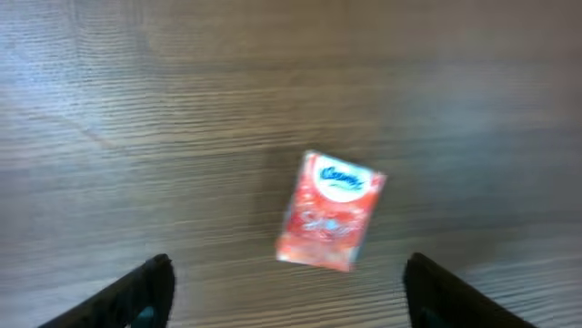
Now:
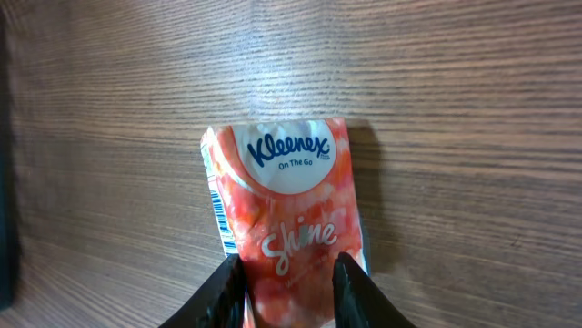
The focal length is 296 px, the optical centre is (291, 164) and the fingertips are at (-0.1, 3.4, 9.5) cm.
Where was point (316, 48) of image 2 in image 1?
[140, 80]
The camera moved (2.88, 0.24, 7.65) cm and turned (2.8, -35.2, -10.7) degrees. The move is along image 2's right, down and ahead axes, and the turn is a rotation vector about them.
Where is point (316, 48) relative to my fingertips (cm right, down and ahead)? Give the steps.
In image 1: (140, 80)
Lens distortion: small
Without the rotation = (140, 80) rotated by (-2.8, 35.2, 10.7) degrees = (348, 95)
Disparity in y = 95 − 48 = 47 px
Pixels from centre = 95 − 164 = -69 px
Depth = (focal length × move down − pixels from centre × move ahead) / disparity = (296 × 0.24 − (-69) × 7.65) / 47 = (71.04 − (-527.85)) / 47 = 598.89 / 47 = 12.7 cm
Right of the camera = (x − centre x) × depth / focal length = (316 − 291) × 12.7 / 296 = 1.1 cm
Down from the camera = (y − centre y) × depth / focal length = (48 − 164) × 12.7 / 296 = -5.0 cm
From the fingertips = (right, down, depth) − fingertips = (1.1, -5.0, 12.7) − (-0.1, 3.4, 9.5) = (1.2, -8.4, 3.2) cm
Between the fingers? no
